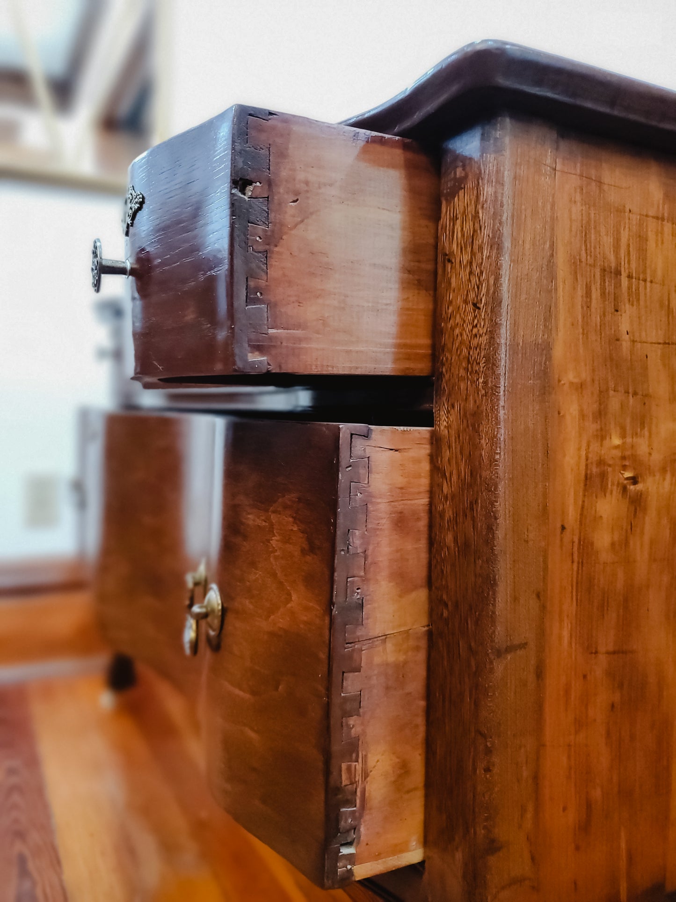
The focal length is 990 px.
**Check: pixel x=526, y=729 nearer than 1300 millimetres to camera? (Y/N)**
Y

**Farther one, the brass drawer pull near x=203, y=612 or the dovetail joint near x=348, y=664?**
The brass drawer pull

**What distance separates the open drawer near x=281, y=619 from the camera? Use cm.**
51 centimetres

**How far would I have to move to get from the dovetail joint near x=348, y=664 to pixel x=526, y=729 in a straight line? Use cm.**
10 centimetres

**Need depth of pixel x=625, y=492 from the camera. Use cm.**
54 centimetres

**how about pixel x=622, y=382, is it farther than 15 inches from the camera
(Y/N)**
Y

